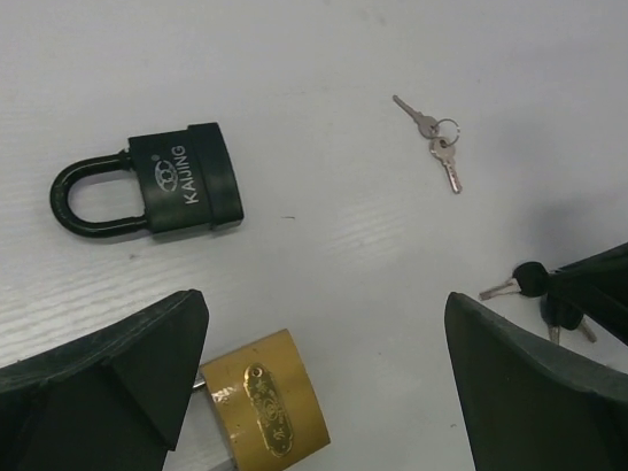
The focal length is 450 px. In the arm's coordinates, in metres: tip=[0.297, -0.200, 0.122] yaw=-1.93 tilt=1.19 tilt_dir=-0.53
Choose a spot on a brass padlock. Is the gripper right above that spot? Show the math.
Brass padlock: pixel (265, 406)
Where the gripper would land: (249, 326)
Offset right in the image ≈ 0.008 m
Offset up in the image ≈ -0.041 m
Image right, in the arm's axes = (cos(yaw), sin(yaw)) = (cos(-1.93), sin(-1.93)) = (-0.352, -0.936)
Image up, in the arm's axes = (-sin(yaw), cos(yaw)) = (0.936, -0.352)
Move = offset right × image right + offset up × image up = 0.008 × (-0.352, -0.936) + (-0.041) × (0.936, -0.352) = (-0.041, 0.007) m
Goal = tip + move = (0.297, -0.200) + (-0.041, 0.007) = (0.256, -0.193) m
Length of the move = √((-0.041)² + 0.007²) = 0.042 m
Lined up (within 0.02 m)? 0.042 ≥ 0.02, so no
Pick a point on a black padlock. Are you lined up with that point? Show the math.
Black padlock: pixel (167, 180)
Where the gripper would land: (249, 326)
Offset right in the image ≈ -0.051 m
Offset up in the image ≈ 0.068 m
Image right, in the arm's axes = (cos(yaw), sin(yaw)) = (cos(-1.93), sin(-1.93)) = (-0.352, -0.936)
Image up, in the arm's axes = (-sin(yaw), cos(yaw)) = (0.936, -0.352)
Move = offset right × image right + offset up × image up = -0.051 × (-0.352, -0.936) + 0.068 × (0.936, -0.352) = (0.082, 0.024) m
Goal = tip + move = (0.297, -0.200) + (0.082, 0.024) = (0.379, -0.176) m
Length of the move = √(0.082² + 0.024²) = 0.085 m
Lined up (within 0.02 m)? 0.085 ≥ 0.02, so no
